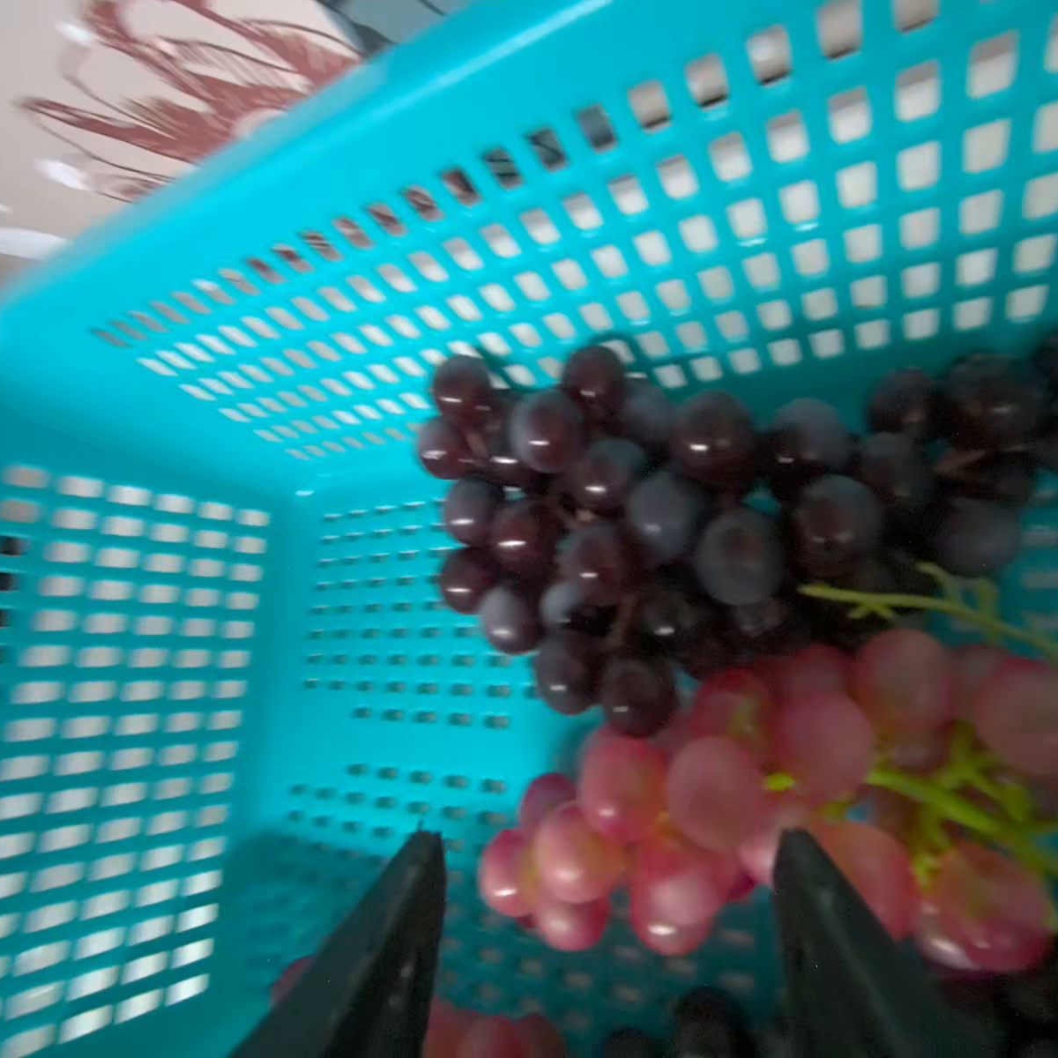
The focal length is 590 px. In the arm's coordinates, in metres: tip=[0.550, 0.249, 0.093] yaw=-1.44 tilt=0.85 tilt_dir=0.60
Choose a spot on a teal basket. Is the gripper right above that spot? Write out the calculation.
Teal basket: pixel (133, 642)
Where the gripper would land: (677, 829)
Error right in the image ≈ -0.200 m
Error up in the image ≈ 0.040 m
Image right, in the arm's axes = (cos(yaw), sin(yaw)) = (cos(-1.44), sin(-1.44)) = (0.130, -0.991)
Image up, in the arm's axes = (-sin(yaw), cos(yaw)) = (0.991, 0.130)
Move = error right * image right + error up * image up = -0.200 * (0.130, -0.991) + 0.040 * (0.991, 0.130) = (0.014, 0.203) m
Goal = tip + move = (0.550, 0.249) + (0.014, 0.203) = (0.564, 0.452) m
Length of the move = sqrt(0.014^2 + 0.203^2) = 0.203 m
Lined up (within 0.02 m)? 0.203 >= 0.02, so no
